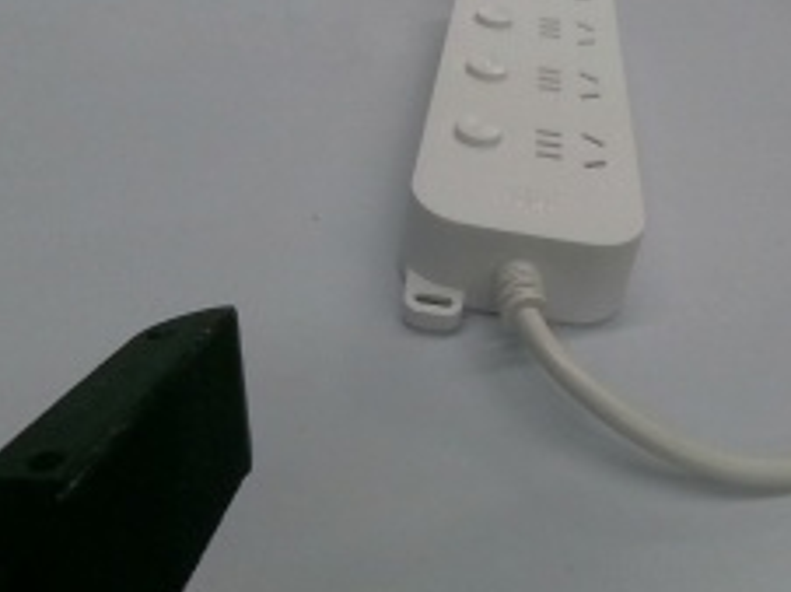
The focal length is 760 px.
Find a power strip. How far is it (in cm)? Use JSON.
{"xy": [523, 169], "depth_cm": 22.4}
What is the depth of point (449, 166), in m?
0.22
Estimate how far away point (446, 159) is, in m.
0.22
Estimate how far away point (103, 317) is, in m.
0.20
